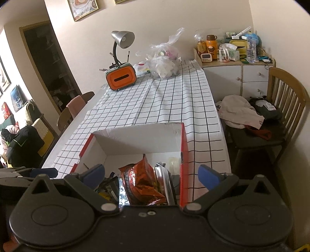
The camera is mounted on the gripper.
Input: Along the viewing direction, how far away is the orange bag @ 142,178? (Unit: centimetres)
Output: 24.0 centimetres
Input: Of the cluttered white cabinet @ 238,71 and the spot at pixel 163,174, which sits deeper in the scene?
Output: the cluttered white cabinet @ 238,71
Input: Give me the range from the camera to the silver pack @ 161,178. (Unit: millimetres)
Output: 301 millimetres
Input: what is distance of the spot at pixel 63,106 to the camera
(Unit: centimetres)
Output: 317.1 centimetres
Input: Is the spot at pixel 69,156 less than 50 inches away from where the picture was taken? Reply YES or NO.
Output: YES
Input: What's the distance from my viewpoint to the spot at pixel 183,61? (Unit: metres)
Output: 1.028 metres
